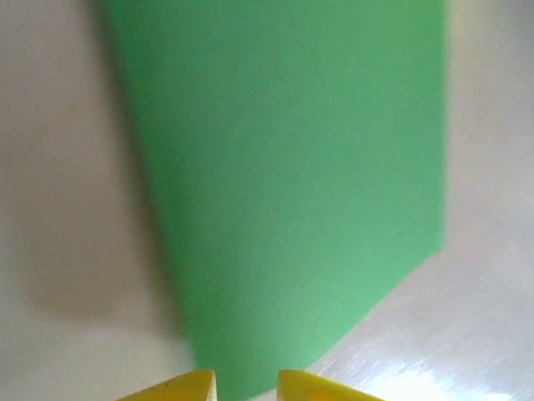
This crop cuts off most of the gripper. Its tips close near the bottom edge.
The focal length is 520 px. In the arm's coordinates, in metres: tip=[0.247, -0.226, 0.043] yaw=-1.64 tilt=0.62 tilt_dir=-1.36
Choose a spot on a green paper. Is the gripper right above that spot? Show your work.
Green paper: pixel (276, 16)
Where the gripper would land: (172, 329)
Offset right in the picture ≈ 0.028 m
Offset up in the picture ≈ 0.068 m
Picture right, in the arm's axes = (cos(yaw), sin(yaw)) = (cos(-1.64), sin(-1.64)) = (-0.069, -0.998)
Picture up, in the arm's axes = (-sin(yaw), cos(yaw)) = (0.998, -0.069)
Move = offset right · picture right + offset up · picture up = 0.028 · (-0.069, -0.998) + 0.068 · (0.998, -0.069) = (0.066, -0.033) m
Target = tip + move = (0.247, -0.226) + (0.066, -0.033) = (0.313, -0.259) m
Distance to move = √(0.066² + (-0.033)²) = 0.074 m
Lined up (within 0.02 m)? 0.074 ≥ 0.02, so no
